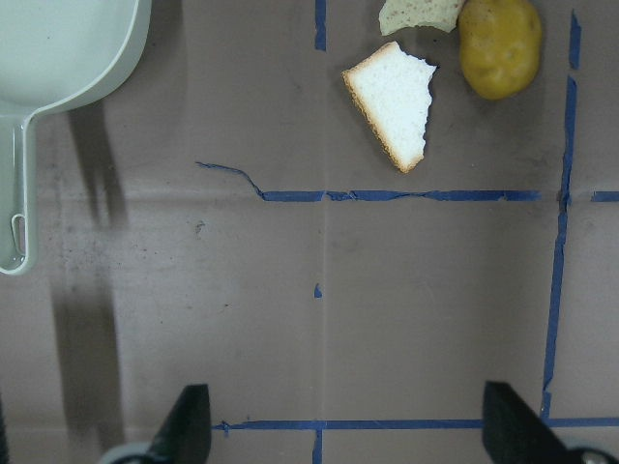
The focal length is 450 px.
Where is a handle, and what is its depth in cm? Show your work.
Position in the image: (17, 176)
Edge pixels: (18, 116), (18, 274)
Span in the image = 274 - 116 = 158 px
Physical span ≈ 12.9 cm
Distance from the camera = focal length × physical span / span in the image = 450 × 12.9 / 158 = 36.7 cm
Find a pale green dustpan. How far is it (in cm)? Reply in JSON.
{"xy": [68, 50], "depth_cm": 41.1}
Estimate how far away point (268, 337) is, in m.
0.457
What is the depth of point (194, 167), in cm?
43.1
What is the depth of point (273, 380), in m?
0.464
